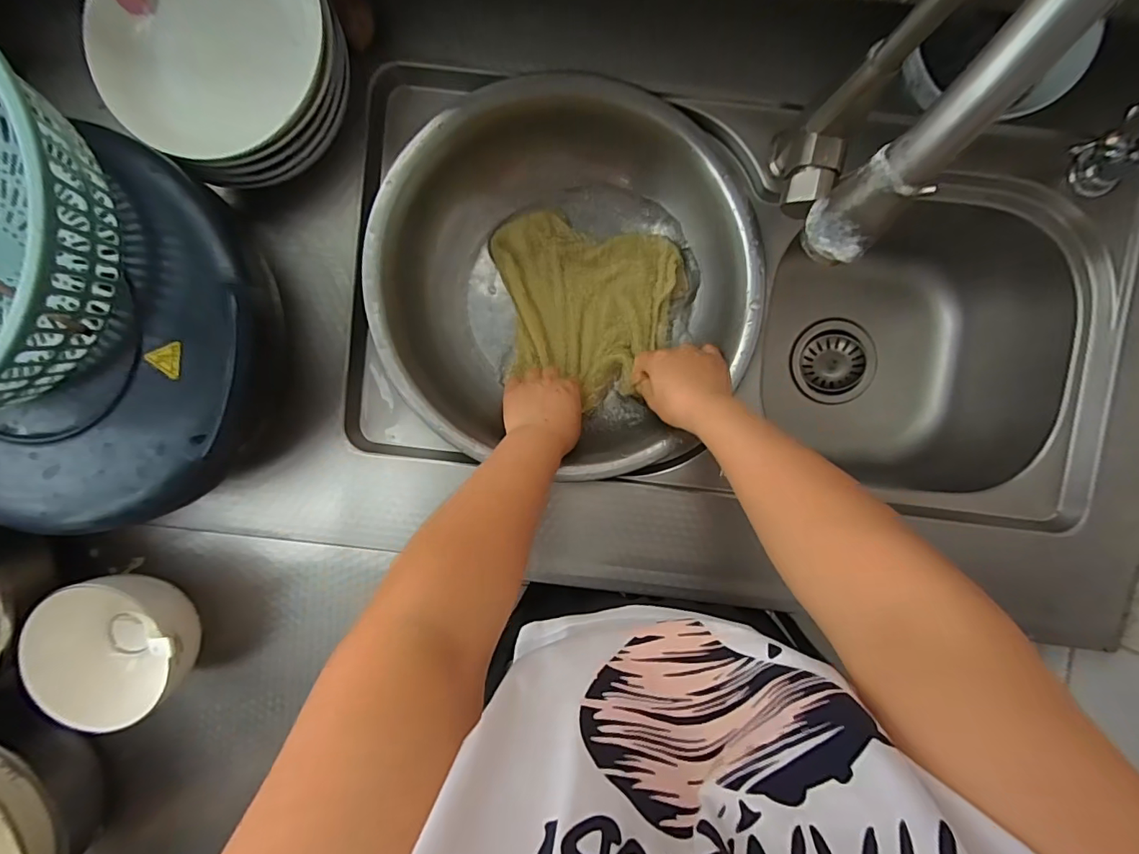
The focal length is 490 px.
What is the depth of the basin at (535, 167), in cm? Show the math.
Opposite edges: (564, 73), (564, 481)
True size ≈ 40.6 cm
Size in the image = 481 - 73 = 408 px
Depth = focal length * true size / size in the image = 490 * 40.6 / 408 = 48.8 cm
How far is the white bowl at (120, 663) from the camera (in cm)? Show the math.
Opposite edges: (16, 653), (199, 653)
True size ≈ 16.8 cm
Size in the image = 199 - 16 = 183 px
Depth = focal length * true size / size in the image = 490 * 16.8 / 183 = 45.0 cm
